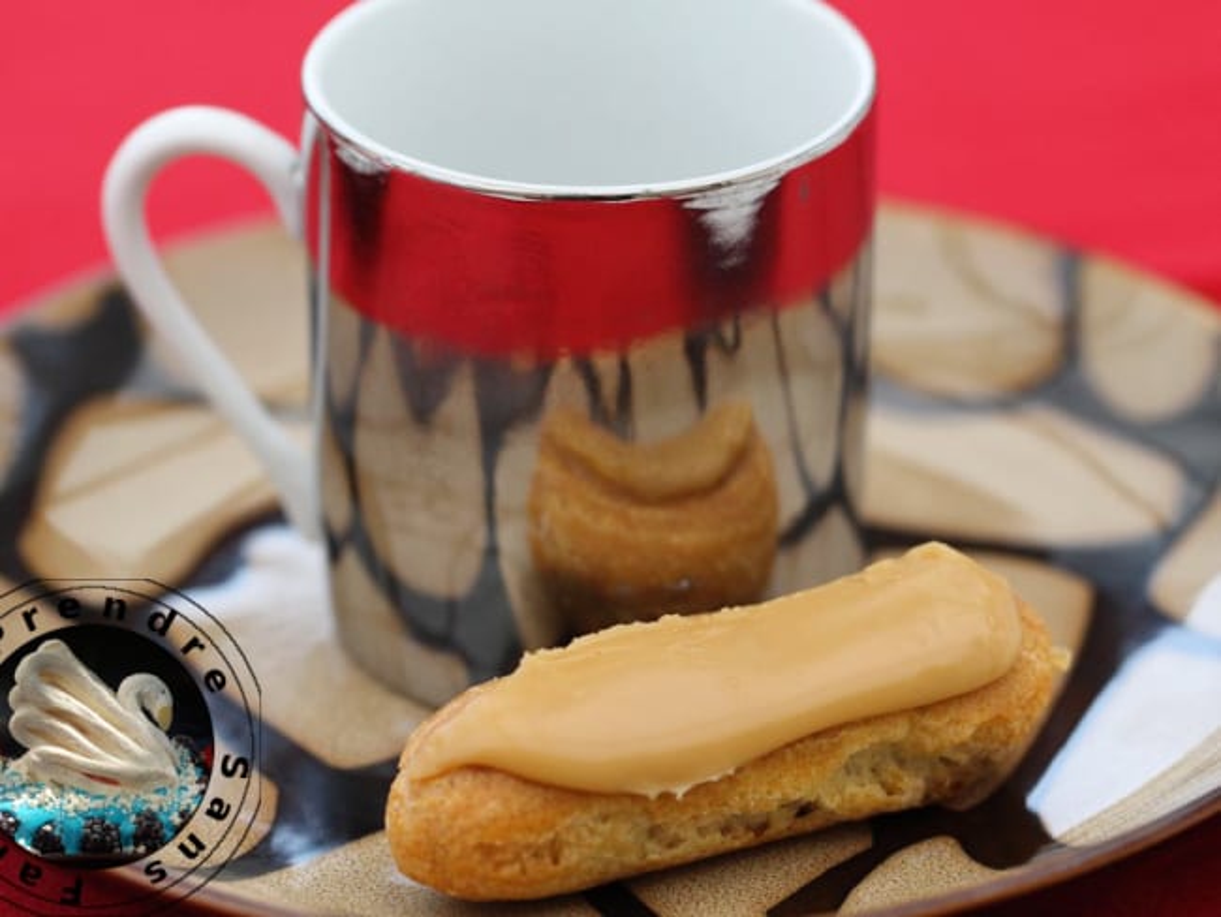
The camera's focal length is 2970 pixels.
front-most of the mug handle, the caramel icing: The caramel icing
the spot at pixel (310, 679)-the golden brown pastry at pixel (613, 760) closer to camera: The golden brown pastry at pixel (613, 760)
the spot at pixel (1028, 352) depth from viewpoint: 0.406 m
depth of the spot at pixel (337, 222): 0.324 m
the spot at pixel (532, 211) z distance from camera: 0.307 m
